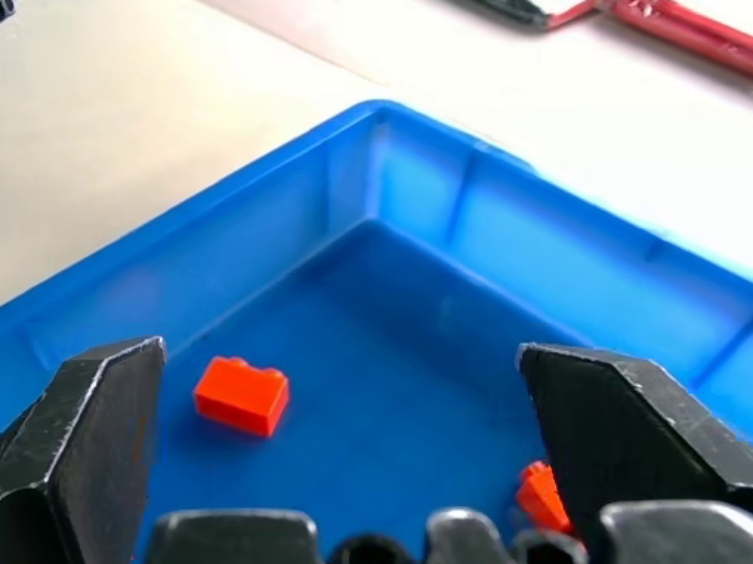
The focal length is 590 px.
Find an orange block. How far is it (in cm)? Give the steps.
Position in the image: (241, 397)
Opposite edges: (199, 380), (283, 408)
Span in pixels = √((283 − 199)² + (408 − 380)²) = 89 px
Actual span ≈ 3.5 cm
Distance from the camera = focal length × actual span ÷ span in pixels = 590 × 3.5 ÷ 89 = 23.2 cm
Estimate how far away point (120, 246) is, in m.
0.22
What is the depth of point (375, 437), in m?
0.24
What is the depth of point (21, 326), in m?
0.19
